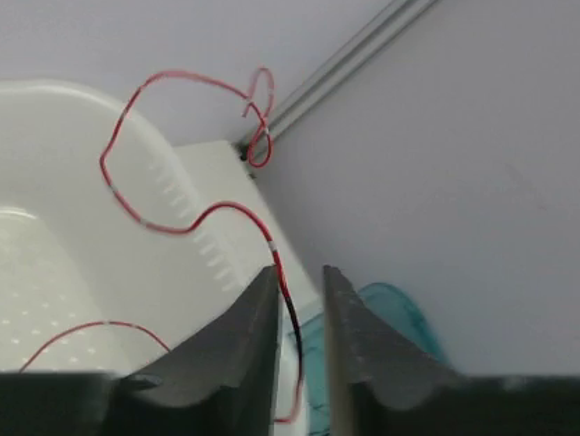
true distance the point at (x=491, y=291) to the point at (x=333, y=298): 64 cm
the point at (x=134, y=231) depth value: 50 cm
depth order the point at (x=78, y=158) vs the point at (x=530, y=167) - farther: the point at (x=530, y=167)
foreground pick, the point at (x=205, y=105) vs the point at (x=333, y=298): the point at (x=333, y=298)
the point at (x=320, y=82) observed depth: 76 cm
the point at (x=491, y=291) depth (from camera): 70 cm
